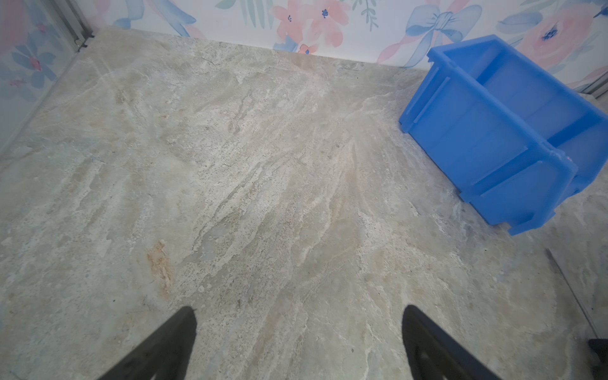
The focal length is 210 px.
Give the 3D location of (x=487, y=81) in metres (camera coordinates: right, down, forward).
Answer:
(0.314, -0.172, 0.356)

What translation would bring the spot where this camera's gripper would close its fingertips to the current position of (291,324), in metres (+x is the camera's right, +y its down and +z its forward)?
(-0.009, 0.072, 0.112)

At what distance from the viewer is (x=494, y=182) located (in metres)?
0.276

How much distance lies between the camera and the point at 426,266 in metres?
0.267

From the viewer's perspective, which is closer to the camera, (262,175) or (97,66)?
(262,175)

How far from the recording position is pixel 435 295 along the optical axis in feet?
0.827

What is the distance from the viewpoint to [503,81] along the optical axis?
33.9cm

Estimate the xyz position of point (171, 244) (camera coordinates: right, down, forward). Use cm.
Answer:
(-13.4, 5.2, 22.2)

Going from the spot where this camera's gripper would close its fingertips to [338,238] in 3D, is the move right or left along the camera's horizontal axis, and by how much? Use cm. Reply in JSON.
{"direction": "right", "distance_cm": 4.5}

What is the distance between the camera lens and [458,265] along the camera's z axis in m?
0.278

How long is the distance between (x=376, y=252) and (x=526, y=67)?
345mm

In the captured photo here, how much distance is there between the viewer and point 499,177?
10.61 inches

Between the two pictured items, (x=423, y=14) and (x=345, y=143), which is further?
(x=423, y=14)

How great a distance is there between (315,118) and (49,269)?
13.45 inches

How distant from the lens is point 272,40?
0.403 metres

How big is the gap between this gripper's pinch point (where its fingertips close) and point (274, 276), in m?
0.137

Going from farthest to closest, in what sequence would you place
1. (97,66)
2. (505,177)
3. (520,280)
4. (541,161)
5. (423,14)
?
(423,14) > (97,66) > (520,280) > (505,177) > (541,161)

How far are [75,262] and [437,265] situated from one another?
394mm

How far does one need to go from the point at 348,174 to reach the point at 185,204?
0.212m

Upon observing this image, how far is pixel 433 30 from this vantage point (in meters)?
0.408

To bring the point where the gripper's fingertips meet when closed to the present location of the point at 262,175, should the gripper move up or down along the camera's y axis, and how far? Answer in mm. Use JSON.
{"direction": "up", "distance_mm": 70}

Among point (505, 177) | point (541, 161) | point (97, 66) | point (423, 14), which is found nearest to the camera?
point (541, 161)

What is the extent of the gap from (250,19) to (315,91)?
16.7cm

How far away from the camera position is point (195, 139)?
0.940 feet

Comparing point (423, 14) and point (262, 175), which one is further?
point (423, 14)

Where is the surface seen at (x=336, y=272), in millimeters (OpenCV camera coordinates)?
(40, 85, 240)

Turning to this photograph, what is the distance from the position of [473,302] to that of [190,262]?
1.088 ft
